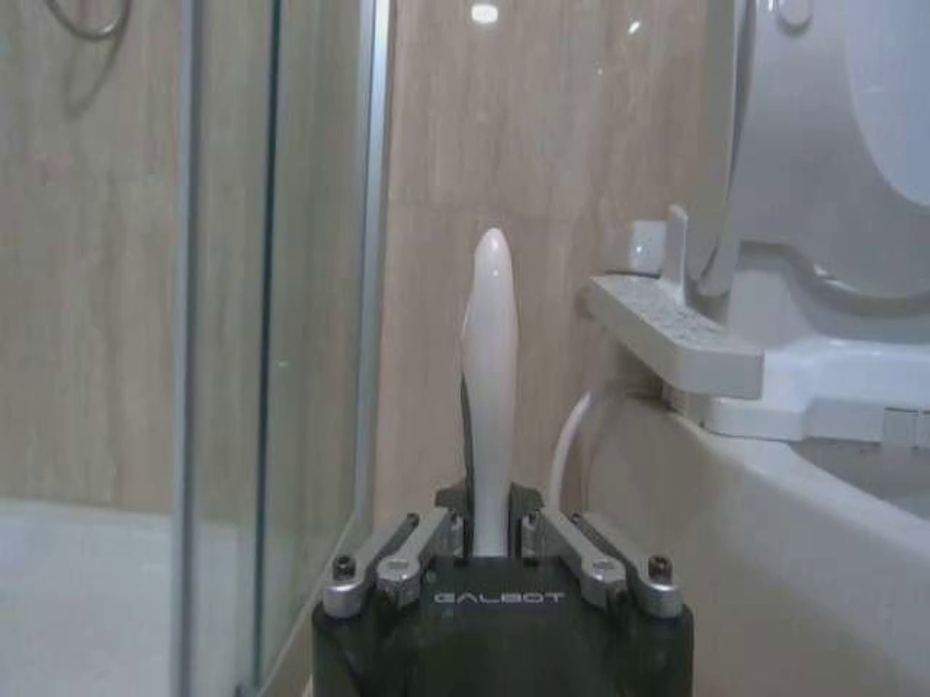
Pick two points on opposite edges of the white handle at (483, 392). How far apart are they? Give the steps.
Actual span ≈ 2.0 cm
Edges: (462, 392), (515, 392)
Span in pixels = 515 - 462 = 53 px
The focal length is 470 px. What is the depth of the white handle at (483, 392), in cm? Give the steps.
Distance = focal length * actual span / span in pixels = 470 * 2.0 / 53 = 17.7 cm
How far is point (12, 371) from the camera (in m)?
0.81
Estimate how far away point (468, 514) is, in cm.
17.7
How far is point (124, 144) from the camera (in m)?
0.80
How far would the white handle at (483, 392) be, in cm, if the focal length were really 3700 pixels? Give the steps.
Distance = focal length * actual span / span in pixels = 3700 * 2.0 / 53 = 139.6 cm
